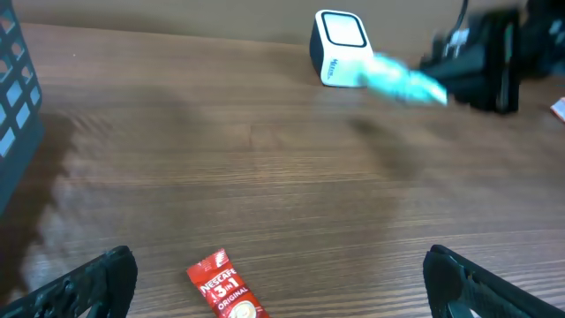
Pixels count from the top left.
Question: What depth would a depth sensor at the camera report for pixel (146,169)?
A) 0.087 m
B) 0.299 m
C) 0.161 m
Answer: B

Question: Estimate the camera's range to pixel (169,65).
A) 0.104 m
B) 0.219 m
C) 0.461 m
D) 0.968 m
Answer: C

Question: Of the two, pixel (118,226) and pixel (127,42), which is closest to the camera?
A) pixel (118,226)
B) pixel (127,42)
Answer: A

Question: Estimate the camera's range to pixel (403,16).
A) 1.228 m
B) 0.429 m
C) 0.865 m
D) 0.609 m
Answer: D

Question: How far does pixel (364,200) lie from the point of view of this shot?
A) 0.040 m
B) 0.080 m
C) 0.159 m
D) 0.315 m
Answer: D

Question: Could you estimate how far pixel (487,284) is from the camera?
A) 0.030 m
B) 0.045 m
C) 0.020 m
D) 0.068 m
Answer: D

